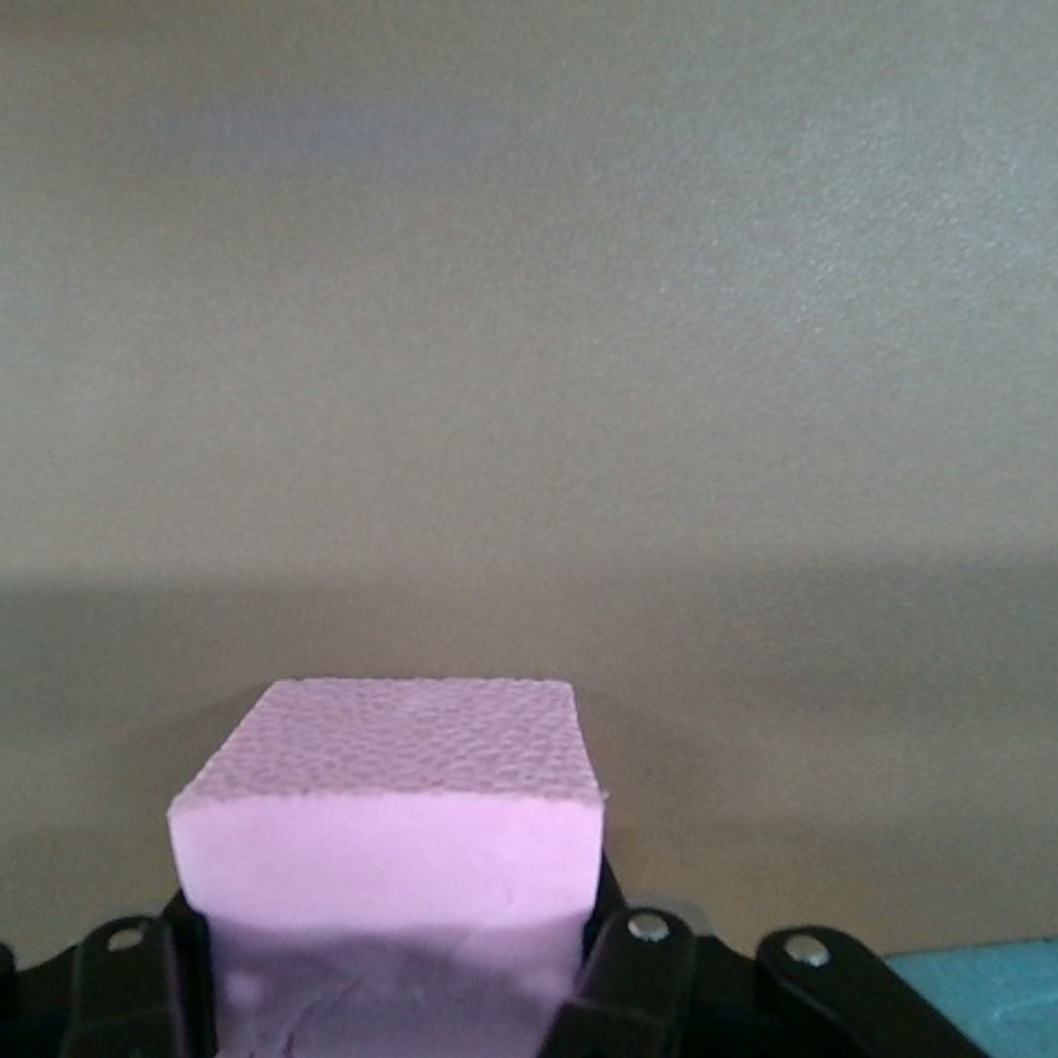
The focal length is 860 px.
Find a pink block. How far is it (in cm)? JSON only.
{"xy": [386, 838], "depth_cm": 11.5}
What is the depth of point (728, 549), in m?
0.17
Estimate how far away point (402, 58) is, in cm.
16.1
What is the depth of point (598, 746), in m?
0.17
